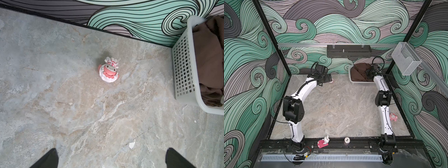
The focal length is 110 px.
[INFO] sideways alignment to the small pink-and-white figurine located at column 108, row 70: Left by 0.5 centimeters
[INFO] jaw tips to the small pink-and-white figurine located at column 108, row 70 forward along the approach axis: 21.4 centimeters
